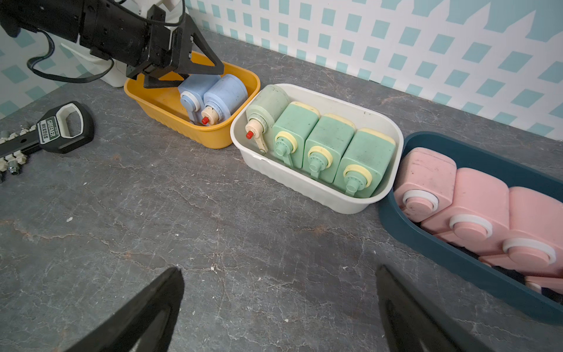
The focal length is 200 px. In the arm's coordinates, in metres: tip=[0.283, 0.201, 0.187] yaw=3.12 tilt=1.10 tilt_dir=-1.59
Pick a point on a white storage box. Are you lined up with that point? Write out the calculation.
White storage box: at (321, 192)
Going straight down, the gripper lands at: (279, 309)
Error right in the picture ≈ 0.055 m
Error up in the picture ≈ 0.120 m
Picture right, in the arm's axes = (cos(yaw), sin(yaw)) = (cos(3.12), sin(3.12)) = (-1.000, 0.022)
Picture up, in the arm's axes = (-sin(yaw), cos(yaw)) = (-0.022, -1.000)
Move = error right · picture right + error up · picture up = 0.055 · (-1.000, 0.022) + 0.120 · (-0.022, -1.000) = (-0.058, -0.119) m
Goal = tip + move = (0.283, 0.201) + (-0.058, -0.119) = (0.225, 0.082) m
Length of the move = √((-0.058)² + (-0.119)²) = 0.132 m
Lined up (within 0.02 m)? 0.132 ≥ 0.02, so no
